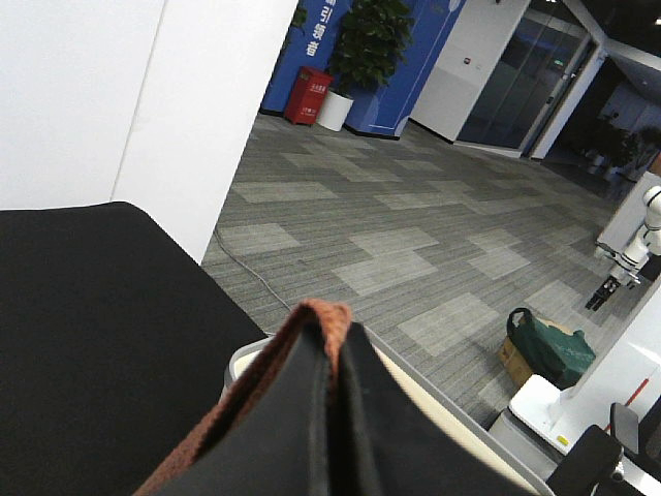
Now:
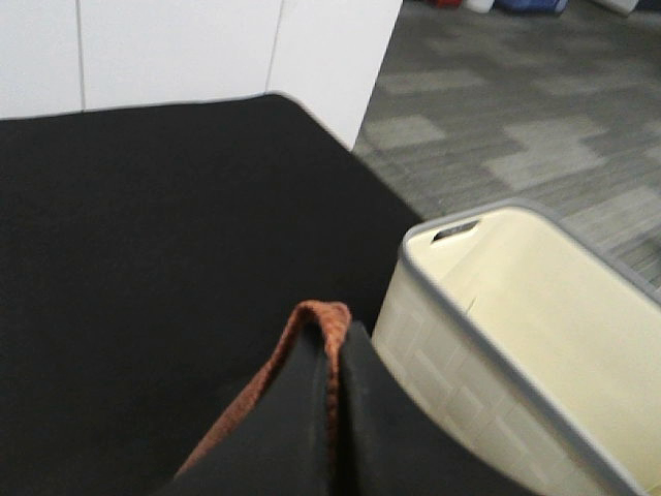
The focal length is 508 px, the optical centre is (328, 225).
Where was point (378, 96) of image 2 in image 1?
[233, 204]
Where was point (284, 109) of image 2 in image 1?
[129, 217]
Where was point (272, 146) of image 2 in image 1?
[111, 257]
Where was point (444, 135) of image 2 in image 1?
[297, 243]
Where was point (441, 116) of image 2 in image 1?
[295, 224]
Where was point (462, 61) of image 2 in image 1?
[314, 175]
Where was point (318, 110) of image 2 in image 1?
[167, 219]
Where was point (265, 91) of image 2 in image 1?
[110, 199]
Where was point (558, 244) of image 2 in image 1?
hidden
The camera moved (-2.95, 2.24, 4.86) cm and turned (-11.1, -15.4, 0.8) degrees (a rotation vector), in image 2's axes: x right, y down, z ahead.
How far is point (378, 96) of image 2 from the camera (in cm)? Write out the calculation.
Match in image 1: (233, 204)
Lens distortion: small
With the camera's turn undone = (233, 204) rotated by (11.1, 15.4, -0.8) degrees = (369, 104)
Disparity in x = 369 - 378 = -9 px, too small to triangulate
Depth: about 294.0 cm
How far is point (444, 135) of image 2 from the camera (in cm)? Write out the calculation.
Match in image 1: (297, 243)
Lens distortion: small
With the camera's turn undone = (297, 243) rotated by (11.1, 15.4, -0.8) degrees = (436, 142)
Disparity in x = 436 - 444 = -8 px, too small to triangulate
Depth: about 276.3 cm
